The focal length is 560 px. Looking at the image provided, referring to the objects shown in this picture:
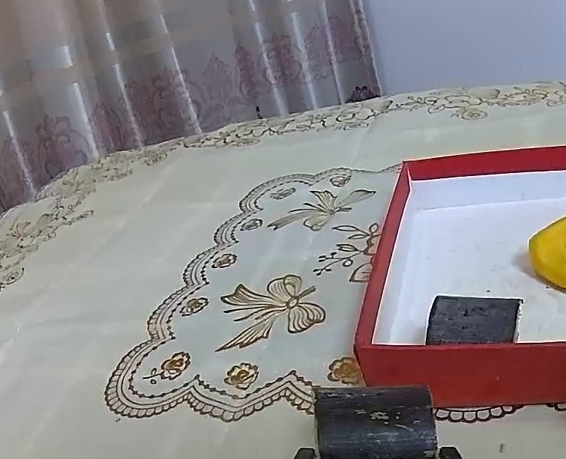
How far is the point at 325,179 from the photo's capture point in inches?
18.23

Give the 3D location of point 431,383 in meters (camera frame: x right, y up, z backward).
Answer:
(0.055, -0.057, -0.199)

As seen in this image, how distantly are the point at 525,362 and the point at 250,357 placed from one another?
13.7 cm

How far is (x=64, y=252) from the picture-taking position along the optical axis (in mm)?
488

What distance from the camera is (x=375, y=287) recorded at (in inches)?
9.68

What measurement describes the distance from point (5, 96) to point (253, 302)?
0.773 meters

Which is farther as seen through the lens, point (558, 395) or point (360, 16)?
point (360, 16)

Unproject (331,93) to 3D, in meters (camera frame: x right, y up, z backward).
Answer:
(0.113, 0.341, -1.376)

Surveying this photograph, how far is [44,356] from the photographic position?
0.335 metres

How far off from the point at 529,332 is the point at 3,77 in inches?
36.21

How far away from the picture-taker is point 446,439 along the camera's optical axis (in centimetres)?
19.4

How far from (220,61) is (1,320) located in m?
0.792

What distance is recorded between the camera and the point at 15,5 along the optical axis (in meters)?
0.825

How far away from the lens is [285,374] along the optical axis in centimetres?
25.1

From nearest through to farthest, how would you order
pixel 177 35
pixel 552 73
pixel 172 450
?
pixel 172 450
pixel 177 35
pixel 552 73

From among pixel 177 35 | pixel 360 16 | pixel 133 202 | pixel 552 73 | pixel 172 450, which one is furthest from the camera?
pixel 360 16

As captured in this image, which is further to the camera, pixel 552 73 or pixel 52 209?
pixel 552 73

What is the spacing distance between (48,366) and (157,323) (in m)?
0.077

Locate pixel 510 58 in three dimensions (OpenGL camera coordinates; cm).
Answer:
(50.3, 41.3, -118.0)

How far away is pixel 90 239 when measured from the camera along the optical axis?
499 millimetres

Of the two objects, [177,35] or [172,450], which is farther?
[177,35]

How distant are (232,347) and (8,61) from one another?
80.8cm

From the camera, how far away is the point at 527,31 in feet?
3.709
